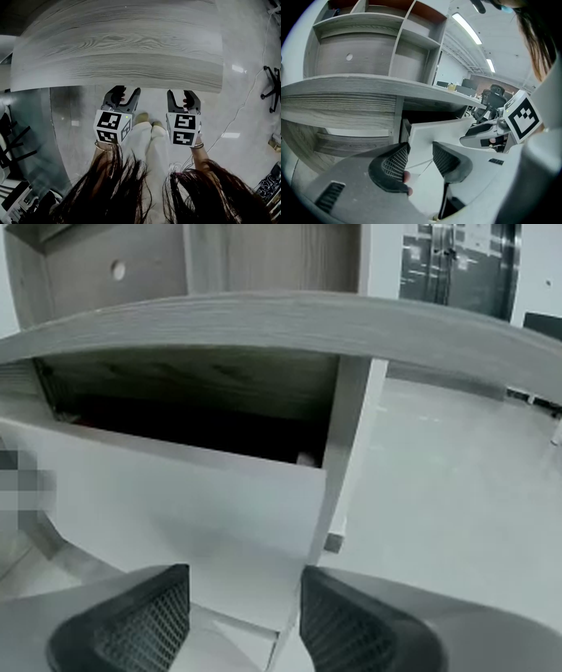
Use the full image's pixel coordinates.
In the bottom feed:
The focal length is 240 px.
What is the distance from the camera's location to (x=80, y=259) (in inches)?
16.27

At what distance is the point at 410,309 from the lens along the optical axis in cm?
3.8

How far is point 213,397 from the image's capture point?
0.126m

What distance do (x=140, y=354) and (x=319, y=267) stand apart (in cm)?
40.4

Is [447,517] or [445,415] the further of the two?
[445,415]

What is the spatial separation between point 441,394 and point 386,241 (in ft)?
7.434

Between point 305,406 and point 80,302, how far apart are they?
0.771 meters

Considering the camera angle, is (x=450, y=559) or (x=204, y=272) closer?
(x=204, y=272)

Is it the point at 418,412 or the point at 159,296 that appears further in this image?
the point at 418,412

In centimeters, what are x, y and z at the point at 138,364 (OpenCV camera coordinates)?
(-7.5, -4.6, 11.3)

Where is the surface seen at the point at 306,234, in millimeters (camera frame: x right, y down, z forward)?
(57, -368, 349)

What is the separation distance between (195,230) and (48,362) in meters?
0.317

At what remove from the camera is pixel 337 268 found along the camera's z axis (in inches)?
14.47

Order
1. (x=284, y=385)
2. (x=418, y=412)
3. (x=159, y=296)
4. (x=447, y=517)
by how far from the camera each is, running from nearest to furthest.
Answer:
(x=284, y=385), (x=159, y=296), (x=447, y=517), (x=418, y=412)

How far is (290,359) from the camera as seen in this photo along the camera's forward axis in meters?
0.093

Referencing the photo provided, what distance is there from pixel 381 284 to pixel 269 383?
400 millimetres

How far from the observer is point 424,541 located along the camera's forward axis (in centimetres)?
81.2

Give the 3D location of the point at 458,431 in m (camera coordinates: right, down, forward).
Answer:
(1.225, -0.110, 1.534)

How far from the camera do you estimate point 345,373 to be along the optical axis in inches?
3.37

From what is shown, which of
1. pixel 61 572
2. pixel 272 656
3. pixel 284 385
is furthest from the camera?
pixel 61 572

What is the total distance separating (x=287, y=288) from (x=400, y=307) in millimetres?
453

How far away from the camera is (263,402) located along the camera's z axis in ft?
0.394

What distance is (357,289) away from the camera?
12.37 inches
